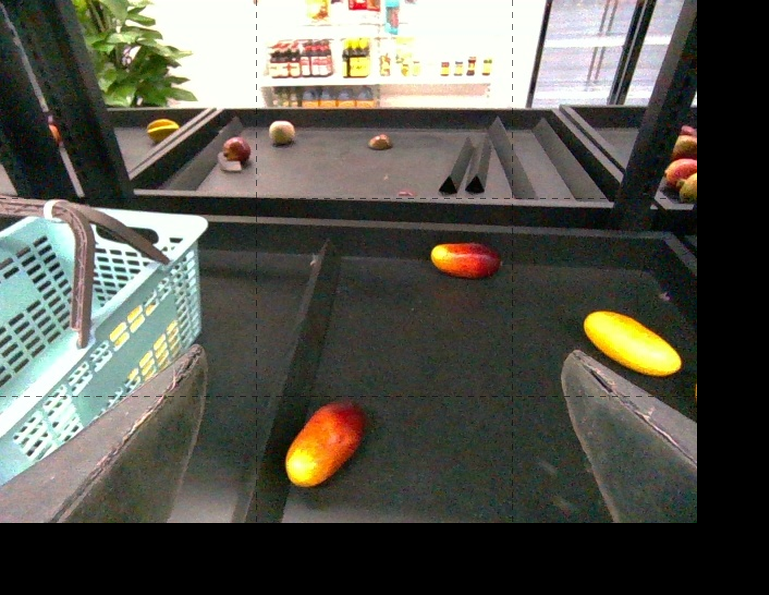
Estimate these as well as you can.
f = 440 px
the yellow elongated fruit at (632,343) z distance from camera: 23.4 in.
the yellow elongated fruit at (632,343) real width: 2.6 in.
